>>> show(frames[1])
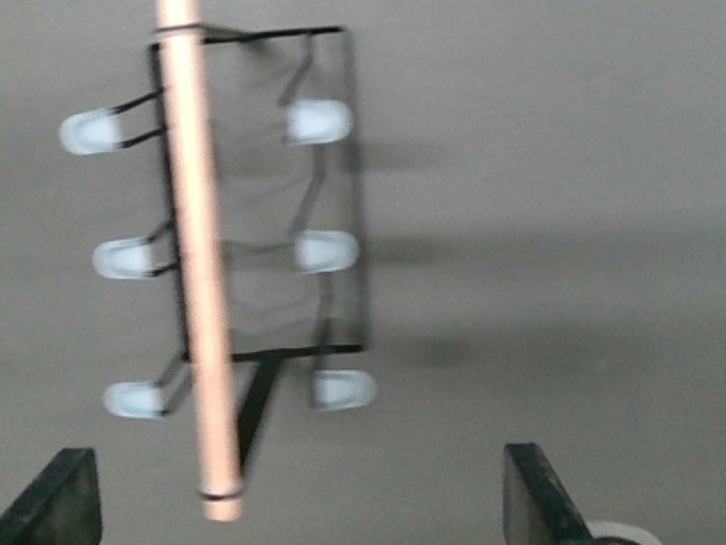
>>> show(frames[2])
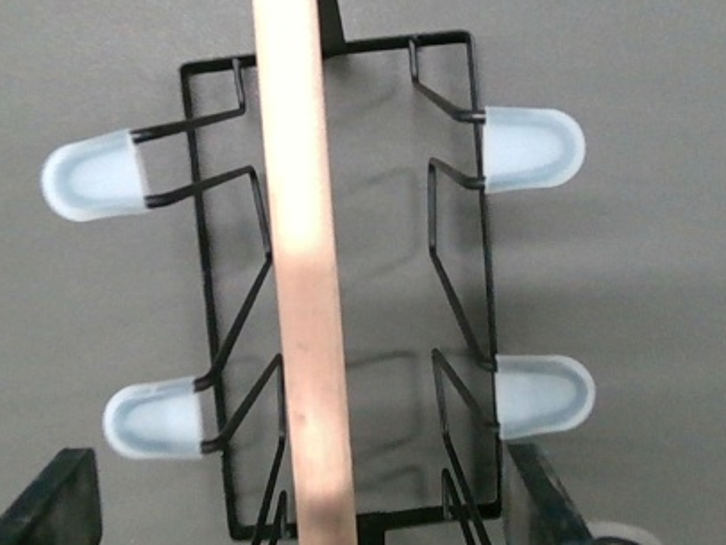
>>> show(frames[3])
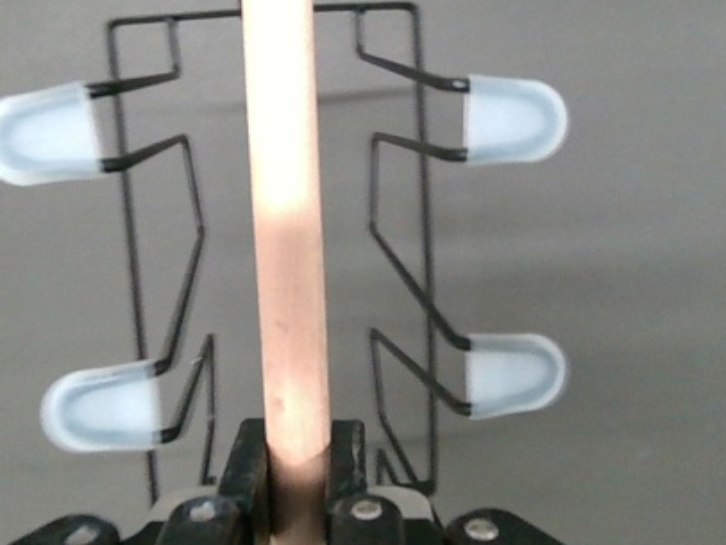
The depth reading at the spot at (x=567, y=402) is 49.5 cm.
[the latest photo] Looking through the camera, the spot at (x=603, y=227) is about 47.2 cm away.
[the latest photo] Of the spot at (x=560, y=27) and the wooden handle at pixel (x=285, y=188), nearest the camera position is the wooden handle at pixel (x=285, y=188).
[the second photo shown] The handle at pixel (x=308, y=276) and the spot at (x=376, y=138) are 17.7 cm apart.
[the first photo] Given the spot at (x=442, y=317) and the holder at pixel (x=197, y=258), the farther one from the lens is the spot at (x=442, y=317).
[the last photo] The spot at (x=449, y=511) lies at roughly 50.8 cm from the camera.
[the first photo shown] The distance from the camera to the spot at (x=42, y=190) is 47.8 cm.
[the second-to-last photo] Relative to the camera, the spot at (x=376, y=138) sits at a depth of 31.3 cm.
